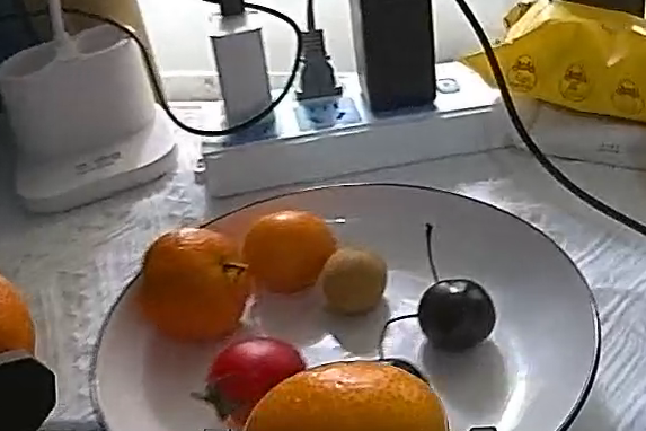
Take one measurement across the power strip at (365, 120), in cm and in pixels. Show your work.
Physical size ≈ 16.4 cm
Edge pixels: (202, 151), (499, 95)
Size in pixels = sqrt((499 - 202)^2 + (151 - 95)^2) = 302 px
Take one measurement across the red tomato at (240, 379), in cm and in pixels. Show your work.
Physical size ≈ 3.2 cm
Edge pixels: (211, 405), (283, 341)
Size in pixels = sqrt((283 - 211)^2 + (405 - 341)^2) = 96 px
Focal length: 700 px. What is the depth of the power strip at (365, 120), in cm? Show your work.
Depth = focal length * physical size / size in pixels = 700 * 16.4 / 302 = 38.0 cm
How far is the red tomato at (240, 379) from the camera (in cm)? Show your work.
Depth = focal length * physical size / size in pixels = 700 * 3.2 / 96 = 23.3 cm
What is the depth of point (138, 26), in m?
0.429
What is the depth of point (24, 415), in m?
0.130
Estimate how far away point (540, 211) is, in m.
0.322
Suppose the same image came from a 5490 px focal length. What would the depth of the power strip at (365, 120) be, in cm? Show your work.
Depth = focal length * physical size / size in pixels = 5490 * 16.4 / 302 = 298.1 cm
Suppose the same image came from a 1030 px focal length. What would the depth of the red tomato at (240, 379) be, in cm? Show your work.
Depth = focal length * physical size / size in pixels = 1030 * 3.2 / 96 = 34.3 cm
